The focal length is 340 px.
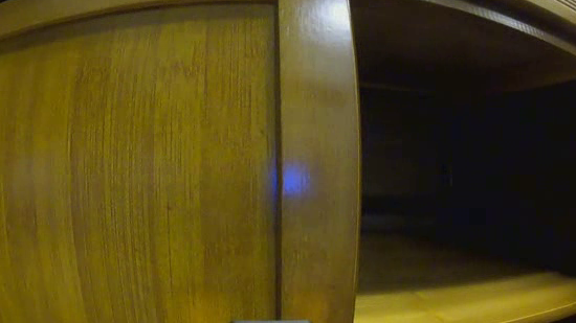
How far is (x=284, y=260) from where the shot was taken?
0.417 ft

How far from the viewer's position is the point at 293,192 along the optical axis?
0.427ft

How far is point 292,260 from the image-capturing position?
5.04 inches

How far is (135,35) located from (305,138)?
90 millimetres

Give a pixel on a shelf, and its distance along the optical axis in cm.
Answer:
(467, 305), 21.5 cm

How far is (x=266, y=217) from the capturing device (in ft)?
0.426

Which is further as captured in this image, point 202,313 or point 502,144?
point 502,144

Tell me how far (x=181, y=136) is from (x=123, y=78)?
0.040 m

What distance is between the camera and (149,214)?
0.123 meters

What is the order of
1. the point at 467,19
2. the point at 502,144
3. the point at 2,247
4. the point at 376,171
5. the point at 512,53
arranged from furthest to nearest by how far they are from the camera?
the point at 376,171, the point at 502,144, the point at 512,53, the point at 467,19, the point at 2,247

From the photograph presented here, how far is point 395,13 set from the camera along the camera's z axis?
0.181 m

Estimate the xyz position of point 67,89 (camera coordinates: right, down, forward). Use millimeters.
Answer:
(-94, -41, 121)

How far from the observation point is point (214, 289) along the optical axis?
12.4 cm

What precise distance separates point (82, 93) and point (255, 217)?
9.6cm

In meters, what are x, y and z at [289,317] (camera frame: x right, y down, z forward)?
(0.001, 0.073, 0.125)

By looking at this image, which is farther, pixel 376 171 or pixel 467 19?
pixel 376 171

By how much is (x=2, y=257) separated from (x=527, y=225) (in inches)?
18.82

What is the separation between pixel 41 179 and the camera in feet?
0.384
